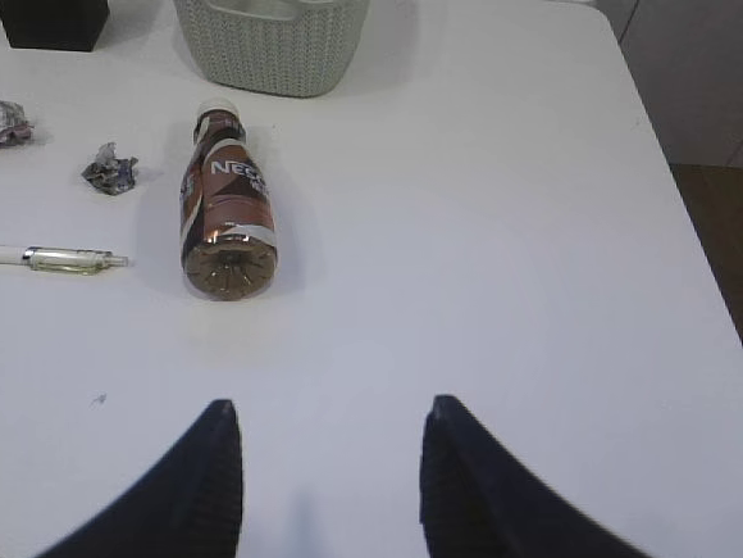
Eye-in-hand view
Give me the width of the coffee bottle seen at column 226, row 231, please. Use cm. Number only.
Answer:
5
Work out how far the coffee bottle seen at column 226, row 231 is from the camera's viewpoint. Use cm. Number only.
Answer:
36
